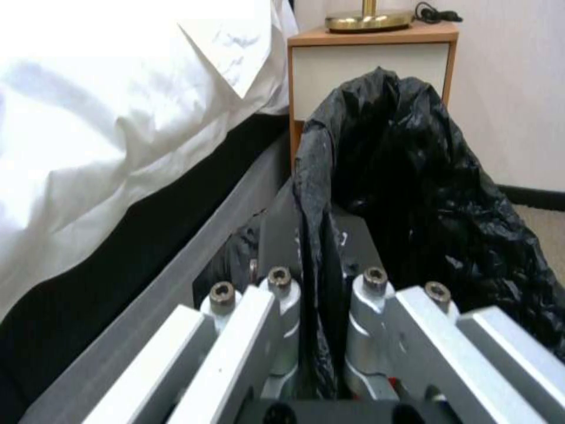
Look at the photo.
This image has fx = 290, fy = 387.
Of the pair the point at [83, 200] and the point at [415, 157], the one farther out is the point at [83, 200].
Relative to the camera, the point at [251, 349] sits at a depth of 6.9cm.
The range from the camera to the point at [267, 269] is 9.5cm.
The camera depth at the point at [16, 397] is 32.2cm.
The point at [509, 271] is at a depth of 23.4cm.
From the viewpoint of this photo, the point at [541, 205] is 94.2cm away.
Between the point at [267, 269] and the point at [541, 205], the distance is 121.2cm.
